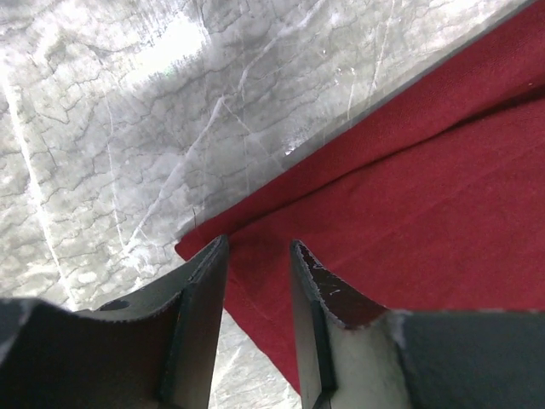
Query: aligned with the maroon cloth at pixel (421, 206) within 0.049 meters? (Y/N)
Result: N
